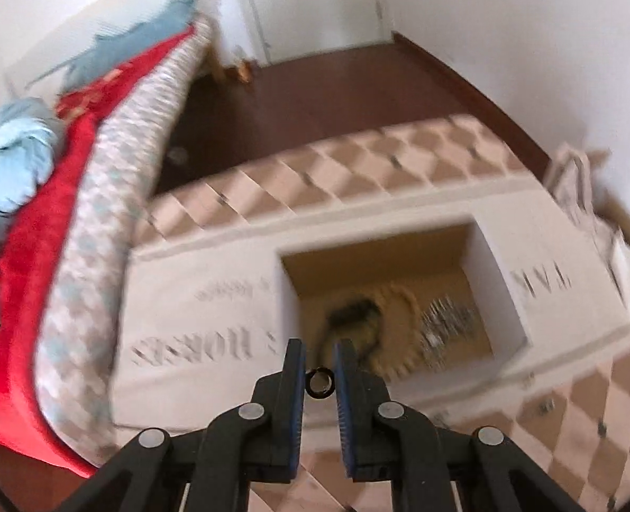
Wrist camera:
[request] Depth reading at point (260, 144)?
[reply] ~1.32 m
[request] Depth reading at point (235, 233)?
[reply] ~0.39 m
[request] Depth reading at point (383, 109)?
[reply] ~1.34 m
